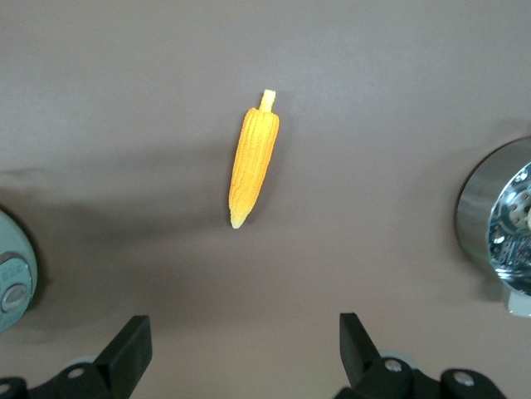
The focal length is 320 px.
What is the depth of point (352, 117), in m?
0.48
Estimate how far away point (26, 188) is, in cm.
50.8
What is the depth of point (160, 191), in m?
0.51
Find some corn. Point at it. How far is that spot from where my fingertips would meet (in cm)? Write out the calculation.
Where the fingertips would meet: pixel (246, 317), depth: about 16.4 cm
Corn: pixel (260, 122), depth: about 44.9 cm
Ahead = object depth - fingertip depth = 44.9 - 16.4 = 28.5 cm
Right of the fingertips: about 0.2 cm
Down from the fingertips: about -16.9 cm
Straight-line distance = sqrt(ahead^2 + right^2 + down^2) = sqrt(28.5^2 + 0.2^2 + (-16.9)^2) = 33.1 cm
